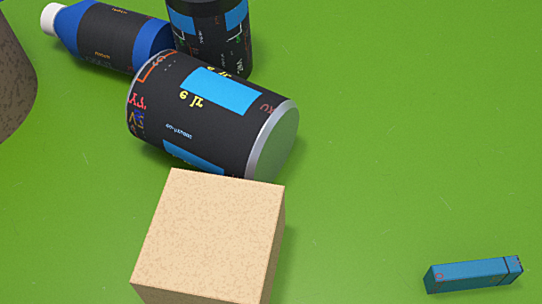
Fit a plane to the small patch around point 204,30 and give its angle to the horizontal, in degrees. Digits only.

90

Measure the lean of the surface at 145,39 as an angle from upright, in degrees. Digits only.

65

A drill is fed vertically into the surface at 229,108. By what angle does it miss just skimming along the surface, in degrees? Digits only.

79

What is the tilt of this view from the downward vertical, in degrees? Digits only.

33

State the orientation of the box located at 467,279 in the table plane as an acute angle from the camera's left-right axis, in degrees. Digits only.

6

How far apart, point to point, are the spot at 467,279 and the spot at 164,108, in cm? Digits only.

22.9

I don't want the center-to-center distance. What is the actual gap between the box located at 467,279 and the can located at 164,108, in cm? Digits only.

12.6

